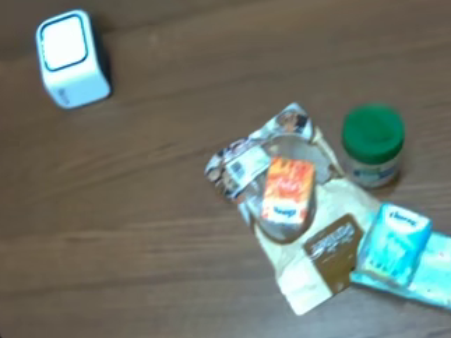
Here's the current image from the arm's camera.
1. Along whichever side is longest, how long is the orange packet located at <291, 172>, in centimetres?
7.4 cm
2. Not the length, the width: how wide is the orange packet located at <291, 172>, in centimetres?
5.0 cm
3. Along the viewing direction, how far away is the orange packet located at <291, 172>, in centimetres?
51.0 cm
